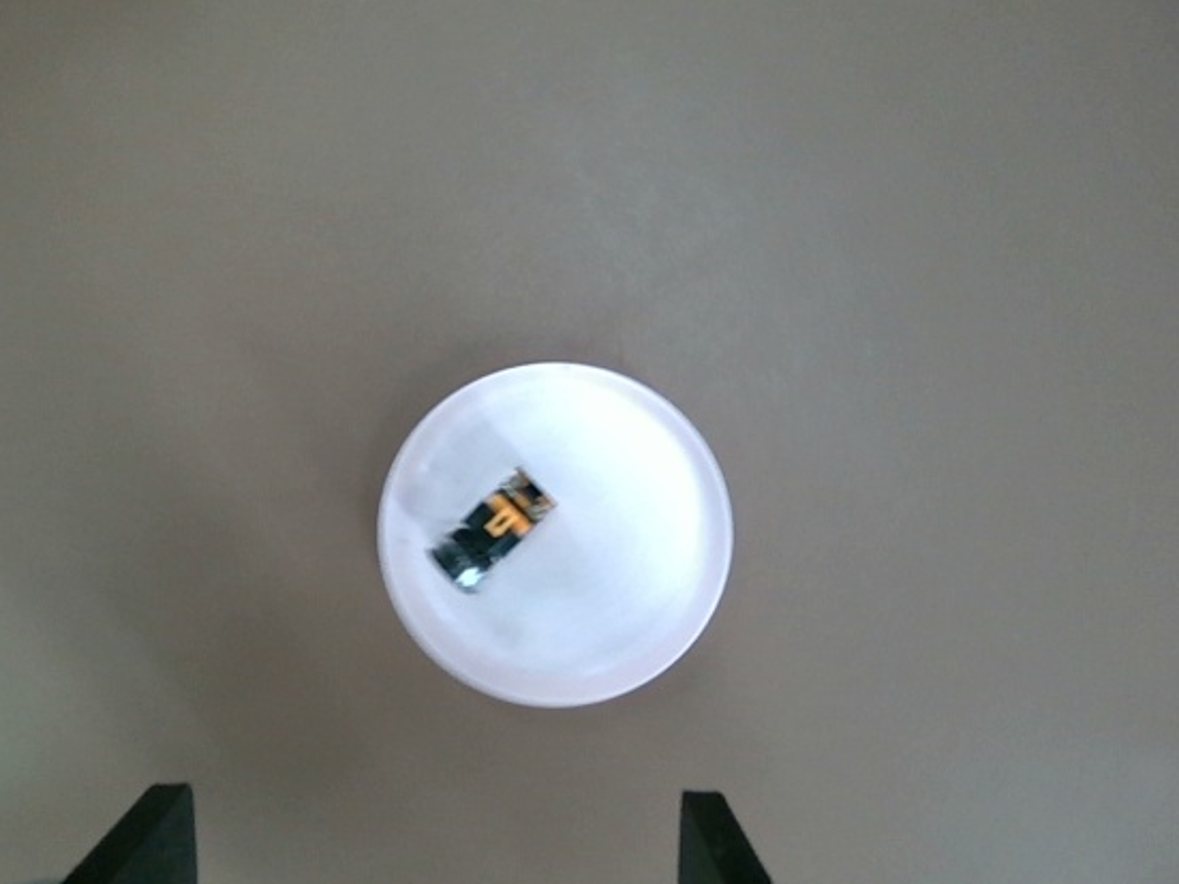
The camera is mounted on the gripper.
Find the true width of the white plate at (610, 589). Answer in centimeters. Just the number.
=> 18.6
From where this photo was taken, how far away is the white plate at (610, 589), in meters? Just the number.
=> 0.451
